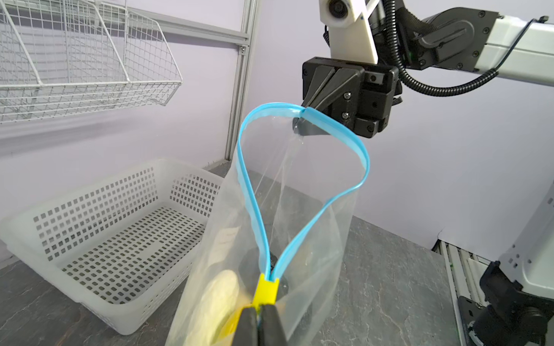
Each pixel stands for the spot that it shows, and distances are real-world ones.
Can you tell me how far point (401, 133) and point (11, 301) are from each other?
89.2cm

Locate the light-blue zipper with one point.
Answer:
[247,188]

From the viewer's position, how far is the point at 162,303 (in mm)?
393

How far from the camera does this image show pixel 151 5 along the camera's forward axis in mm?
503

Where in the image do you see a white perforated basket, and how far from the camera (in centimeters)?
[105, 228], 48.1 centimeters

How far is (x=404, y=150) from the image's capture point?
767 mm

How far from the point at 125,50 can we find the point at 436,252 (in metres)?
0.864

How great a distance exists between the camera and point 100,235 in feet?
1.537

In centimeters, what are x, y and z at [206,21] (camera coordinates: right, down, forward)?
(-18.8, -37.2, 66.0)

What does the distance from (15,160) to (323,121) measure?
0.498 m

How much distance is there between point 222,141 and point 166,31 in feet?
1.427

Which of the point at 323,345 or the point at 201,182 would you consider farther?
the point at 201,182

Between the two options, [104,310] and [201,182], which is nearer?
[104,310]

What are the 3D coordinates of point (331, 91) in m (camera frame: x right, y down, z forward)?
(0.052, -0.074, 0.259)

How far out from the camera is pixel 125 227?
0.513m

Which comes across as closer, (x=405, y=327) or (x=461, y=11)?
(x=461, y=11)

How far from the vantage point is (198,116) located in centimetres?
76.4

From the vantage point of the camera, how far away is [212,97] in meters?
0.798

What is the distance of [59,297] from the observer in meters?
0.364
